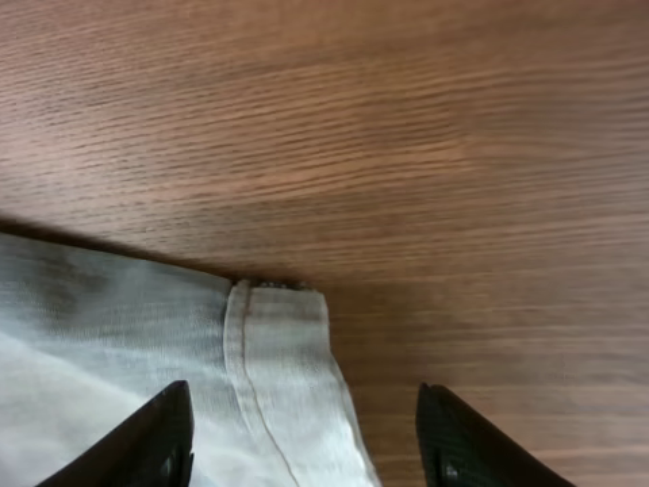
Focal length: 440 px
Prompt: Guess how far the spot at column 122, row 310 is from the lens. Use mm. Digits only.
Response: 184

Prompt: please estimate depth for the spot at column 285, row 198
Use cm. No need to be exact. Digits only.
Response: 18

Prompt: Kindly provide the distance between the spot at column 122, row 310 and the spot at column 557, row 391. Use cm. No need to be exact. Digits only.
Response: 18

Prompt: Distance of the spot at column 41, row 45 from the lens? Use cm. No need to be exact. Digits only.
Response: 19

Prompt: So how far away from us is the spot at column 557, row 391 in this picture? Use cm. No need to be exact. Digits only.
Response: 18

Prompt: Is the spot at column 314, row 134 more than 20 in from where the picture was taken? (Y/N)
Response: N

